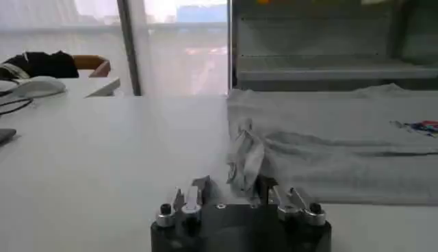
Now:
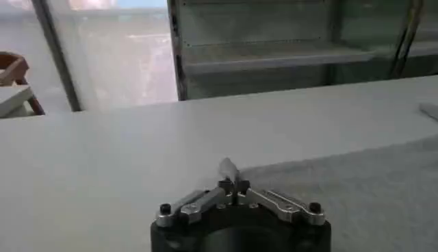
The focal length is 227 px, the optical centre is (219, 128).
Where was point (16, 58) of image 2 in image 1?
[103, 61]
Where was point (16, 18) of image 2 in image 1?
[107, 30]
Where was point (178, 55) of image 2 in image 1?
[233, 63]
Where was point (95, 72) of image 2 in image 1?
[159, 76]
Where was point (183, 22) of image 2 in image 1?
[240, 35]
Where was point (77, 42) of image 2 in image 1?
[149, 49]
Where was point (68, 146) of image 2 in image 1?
[152, 115]
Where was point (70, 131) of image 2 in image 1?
[153, 106]
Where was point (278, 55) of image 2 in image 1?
[331, 67]
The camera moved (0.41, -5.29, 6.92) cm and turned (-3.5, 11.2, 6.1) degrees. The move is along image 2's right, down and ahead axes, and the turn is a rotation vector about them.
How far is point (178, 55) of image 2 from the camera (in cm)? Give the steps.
Match in image 1: (233, 63)
Lens distortion: small
Without the rotation = (233, 63) rotated by (3.5, -11.2, -6.1) degrees = (180, 48)
Disparity in y = 48 - 55 = -7 px, too small to triangulate
Depth by eye ≈ 79.5 cm
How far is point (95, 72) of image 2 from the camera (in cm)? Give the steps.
Match in image 1: (159, 76)
Lens distortion: small
Without the rotation = (159, 76) rotated by (3.5, -11.2, -6.1) degrees = (100, 66)
Disparity in y = 66 - 72 = -6 px, too small to triangulate
Depth by eye ≈ 142.5 cm
